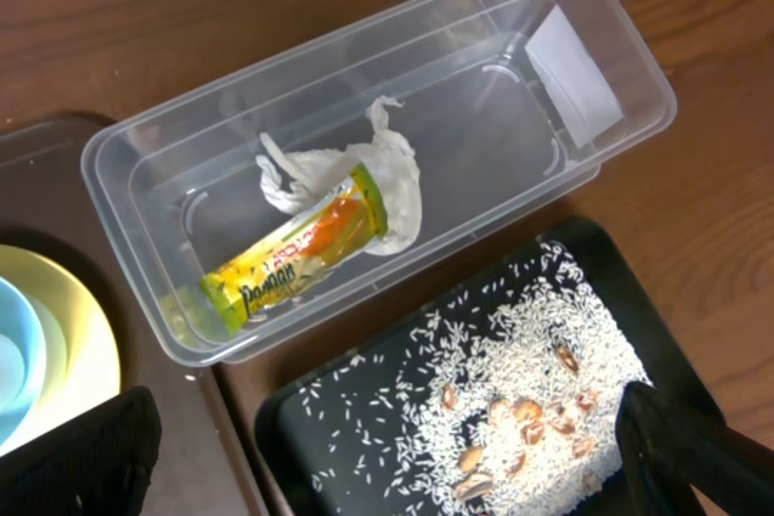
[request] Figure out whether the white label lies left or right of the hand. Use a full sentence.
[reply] Aligning the TCP with the white label requires a shift to the right.
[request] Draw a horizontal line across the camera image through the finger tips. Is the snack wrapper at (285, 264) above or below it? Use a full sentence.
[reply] In the camera image, the snack wrapper at (285, 264) is above the finger tips.
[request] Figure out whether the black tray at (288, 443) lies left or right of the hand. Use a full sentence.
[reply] Aligning the TCP with the black tray at (288, 443) requires a shift to the left.
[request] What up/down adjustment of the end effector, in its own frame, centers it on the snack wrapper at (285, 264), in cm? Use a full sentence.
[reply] In the tool frame, the vertical correction needed to align with the snack wrapper at (285, 264) is 6.1 cm down.
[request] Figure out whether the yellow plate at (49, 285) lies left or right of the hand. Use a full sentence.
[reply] Aligning the TCP with the yellow plate requires a shift to the left.
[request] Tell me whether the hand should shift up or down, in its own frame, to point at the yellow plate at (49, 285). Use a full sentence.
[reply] For pointing at the yellow plate at (49, 285), the required vertical shift in the gripper frame is down.
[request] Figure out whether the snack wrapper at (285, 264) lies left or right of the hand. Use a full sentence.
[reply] Aligning the TCP with the snack wrapper at (285, 264) requires a shift to the left.
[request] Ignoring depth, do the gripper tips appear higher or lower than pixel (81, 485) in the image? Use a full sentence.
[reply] The gripper tips are higher in the image.
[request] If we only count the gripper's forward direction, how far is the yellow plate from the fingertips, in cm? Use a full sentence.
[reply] The forward offset of the yellow plate from the gripper's fingertips along the approach axis is 19.0 cm.
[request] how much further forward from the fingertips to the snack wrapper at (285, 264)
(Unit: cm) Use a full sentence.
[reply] Moving straight along its axis, the tool tip reaches the level of the snack wrapper at (285, 264) after 20.5 cm.
